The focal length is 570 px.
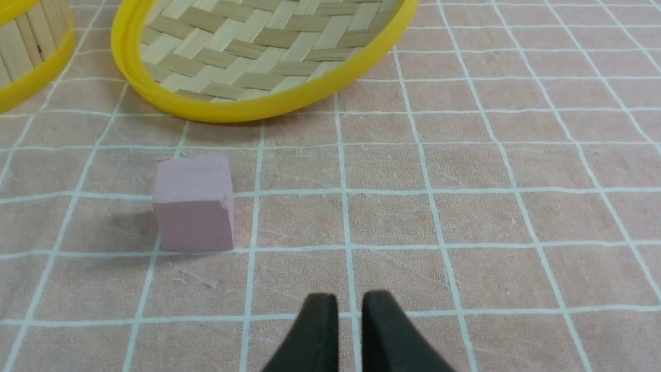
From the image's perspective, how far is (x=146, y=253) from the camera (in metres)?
0.280

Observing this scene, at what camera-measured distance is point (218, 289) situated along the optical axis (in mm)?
264

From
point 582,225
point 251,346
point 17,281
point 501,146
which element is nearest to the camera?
point 251,346

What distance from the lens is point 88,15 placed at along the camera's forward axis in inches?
18.50

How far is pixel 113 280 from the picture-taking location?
0.878 ft

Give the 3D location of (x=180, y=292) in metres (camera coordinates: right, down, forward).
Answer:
(-0.070, 0.049, 0.263)

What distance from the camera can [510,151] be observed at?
0.340 meters

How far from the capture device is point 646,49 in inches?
17.01

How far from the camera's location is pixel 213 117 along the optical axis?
0.347 meters

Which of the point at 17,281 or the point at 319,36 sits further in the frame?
the point at 319,36

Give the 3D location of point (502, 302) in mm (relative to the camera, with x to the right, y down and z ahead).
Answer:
(78, 53, 260)

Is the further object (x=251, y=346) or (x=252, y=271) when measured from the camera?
(x=252, y=271)

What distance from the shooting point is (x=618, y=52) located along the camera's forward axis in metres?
0.428

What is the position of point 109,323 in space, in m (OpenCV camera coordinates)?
(-0.097, 0.061, 0.250)

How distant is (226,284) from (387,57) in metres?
0.228

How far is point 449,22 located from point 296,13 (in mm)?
130

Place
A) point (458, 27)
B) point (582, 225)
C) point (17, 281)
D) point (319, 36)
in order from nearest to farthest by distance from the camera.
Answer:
point (17, 281) → point (582, 225) → point (319, 36) → point (458, 27)

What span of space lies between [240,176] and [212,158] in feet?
0.135

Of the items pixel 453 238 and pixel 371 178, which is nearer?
pixel 453 238

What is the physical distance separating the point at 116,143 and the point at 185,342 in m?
0.151

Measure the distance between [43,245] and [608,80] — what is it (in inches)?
14.54

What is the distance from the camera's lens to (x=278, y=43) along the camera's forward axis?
40.0cm

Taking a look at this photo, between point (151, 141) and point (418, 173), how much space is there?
16.1cm
